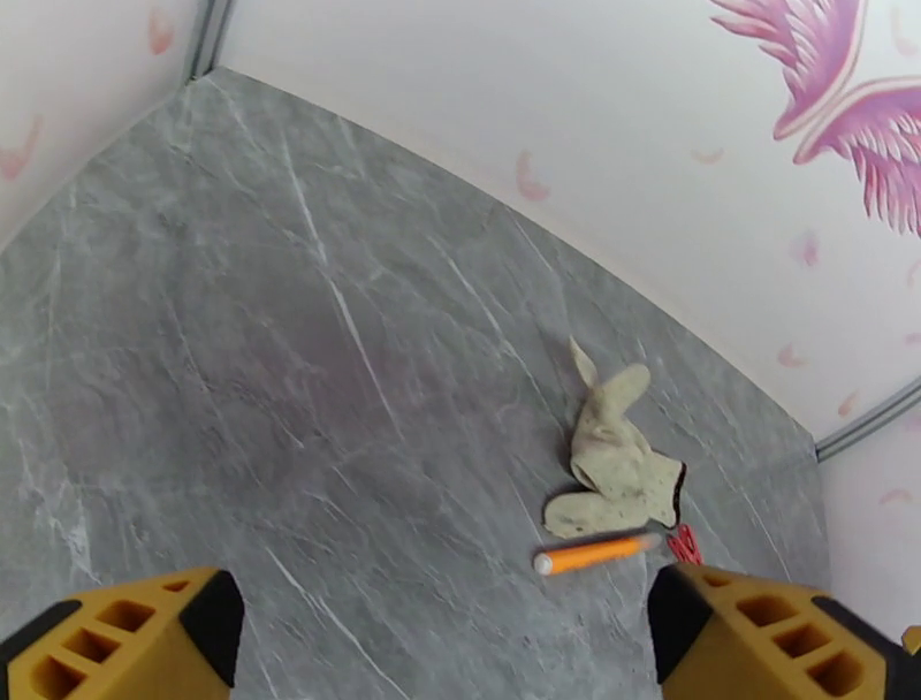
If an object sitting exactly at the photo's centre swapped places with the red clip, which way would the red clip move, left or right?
Left

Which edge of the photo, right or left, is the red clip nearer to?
Right

